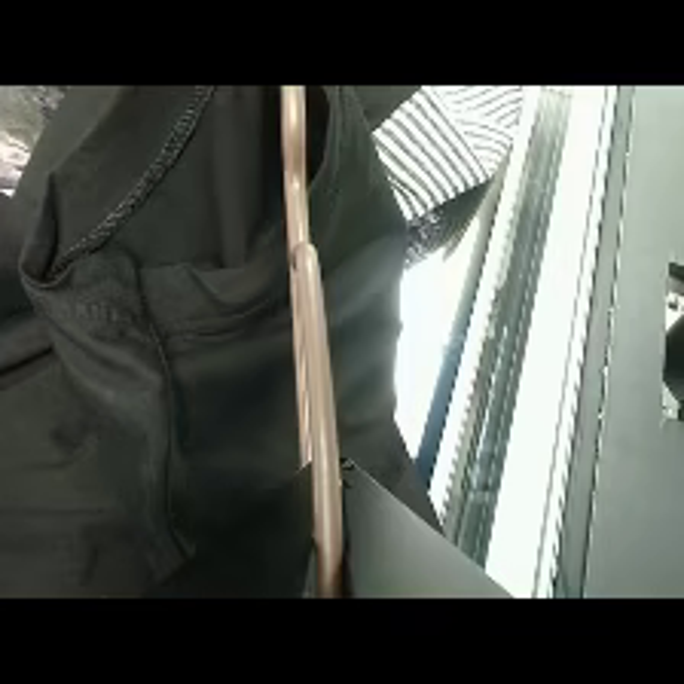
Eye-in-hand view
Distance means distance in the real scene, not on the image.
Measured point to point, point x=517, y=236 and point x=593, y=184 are 93 mm apart.
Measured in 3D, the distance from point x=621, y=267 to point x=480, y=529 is 246 mm.
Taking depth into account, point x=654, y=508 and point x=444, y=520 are 132 mm apart.
